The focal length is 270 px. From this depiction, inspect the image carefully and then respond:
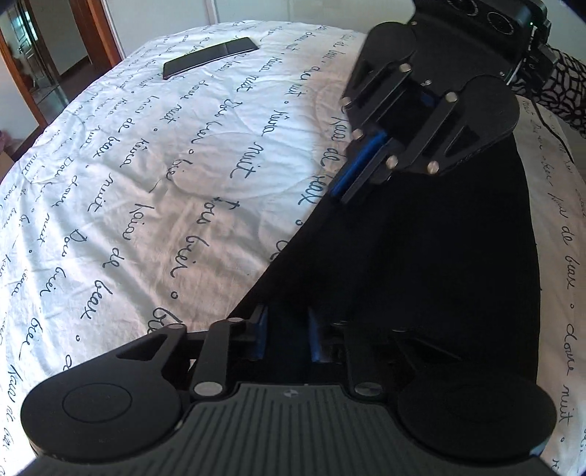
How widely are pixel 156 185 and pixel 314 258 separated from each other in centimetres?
15.5

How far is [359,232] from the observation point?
184 mm

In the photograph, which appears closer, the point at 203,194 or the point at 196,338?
the point at 196,338

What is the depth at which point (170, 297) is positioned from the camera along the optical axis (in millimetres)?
170

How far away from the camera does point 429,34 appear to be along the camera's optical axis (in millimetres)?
131

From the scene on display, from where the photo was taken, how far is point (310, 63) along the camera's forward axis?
314 mm

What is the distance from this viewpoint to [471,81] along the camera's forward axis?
4.87 inches

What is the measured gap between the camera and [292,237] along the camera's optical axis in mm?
188

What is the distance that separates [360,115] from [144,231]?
0.604 ft

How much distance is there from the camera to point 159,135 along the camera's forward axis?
0.841 feet

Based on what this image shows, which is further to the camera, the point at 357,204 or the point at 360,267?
the point at 357,204

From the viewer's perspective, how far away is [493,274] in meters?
0.157

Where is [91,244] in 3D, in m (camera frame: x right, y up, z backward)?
(-0.174, 0.001, -0.194)

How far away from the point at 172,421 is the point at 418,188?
21.6 cm

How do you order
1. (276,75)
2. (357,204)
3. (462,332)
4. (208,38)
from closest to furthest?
(462,332), (357,204), (276,75), (208,38)

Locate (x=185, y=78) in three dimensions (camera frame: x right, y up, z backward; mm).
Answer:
(-149, 239, -321)

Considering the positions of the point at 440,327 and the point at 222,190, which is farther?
the point at 222,190

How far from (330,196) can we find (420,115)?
0.294ft

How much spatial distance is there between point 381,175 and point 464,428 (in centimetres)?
15.7

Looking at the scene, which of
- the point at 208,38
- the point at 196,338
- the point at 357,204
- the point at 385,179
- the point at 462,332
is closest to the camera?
the point at 196,338

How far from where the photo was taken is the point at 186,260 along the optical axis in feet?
0.602

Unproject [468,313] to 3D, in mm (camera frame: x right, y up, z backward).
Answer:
(114, -44, -144)

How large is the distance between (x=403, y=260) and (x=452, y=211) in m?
0.067
